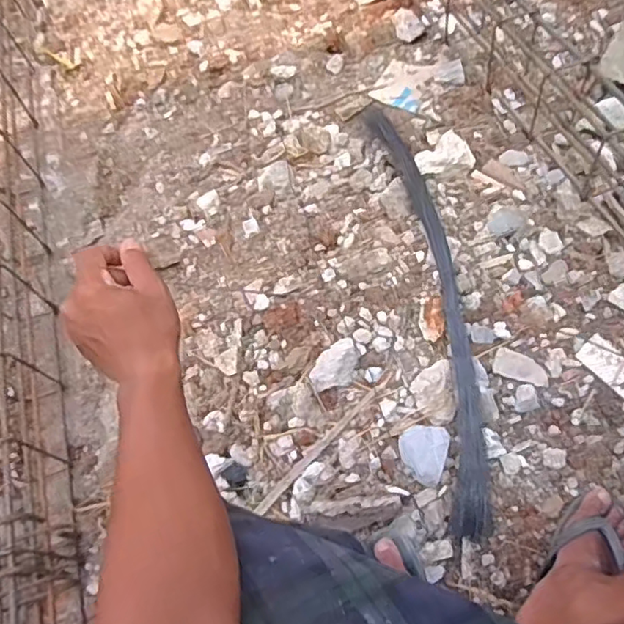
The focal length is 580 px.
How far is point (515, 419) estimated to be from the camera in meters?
0.827

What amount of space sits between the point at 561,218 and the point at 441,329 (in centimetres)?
30.2

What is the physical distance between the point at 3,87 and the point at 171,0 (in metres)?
0.439

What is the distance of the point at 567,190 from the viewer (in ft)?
3.181

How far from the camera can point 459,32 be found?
1149 mm

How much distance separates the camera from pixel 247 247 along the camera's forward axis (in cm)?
104.8

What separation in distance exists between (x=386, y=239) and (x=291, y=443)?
37.0 centimetres

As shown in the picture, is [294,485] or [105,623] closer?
[105,623]

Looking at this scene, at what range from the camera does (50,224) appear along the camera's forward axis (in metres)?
1.335

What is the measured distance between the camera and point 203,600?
381 millimetres

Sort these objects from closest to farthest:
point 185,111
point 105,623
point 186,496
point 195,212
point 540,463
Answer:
point 105,623 → point 186,496 → point 540,463 → point 195,212 → point 185,111

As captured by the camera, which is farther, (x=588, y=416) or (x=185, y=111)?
(x=185, y=111)

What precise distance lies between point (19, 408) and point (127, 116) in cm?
66.0

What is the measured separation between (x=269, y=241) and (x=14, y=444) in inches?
22.60

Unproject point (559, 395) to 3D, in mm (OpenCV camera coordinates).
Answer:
(371, 126, 822)

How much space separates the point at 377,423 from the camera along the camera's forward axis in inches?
34.00

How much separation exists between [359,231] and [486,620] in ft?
2.188

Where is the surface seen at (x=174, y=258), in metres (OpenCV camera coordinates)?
(-0.243, -0.096, 1.122)

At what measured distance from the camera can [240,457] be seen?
913 millimetres

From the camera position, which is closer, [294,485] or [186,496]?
[186,496]

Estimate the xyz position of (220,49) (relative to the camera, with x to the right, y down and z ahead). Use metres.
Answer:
(-0.193, -0.580, 1.362)

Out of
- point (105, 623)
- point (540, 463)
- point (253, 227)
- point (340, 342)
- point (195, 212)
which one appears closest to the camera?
point (105, 623)

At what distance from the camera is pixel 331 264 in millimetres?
974
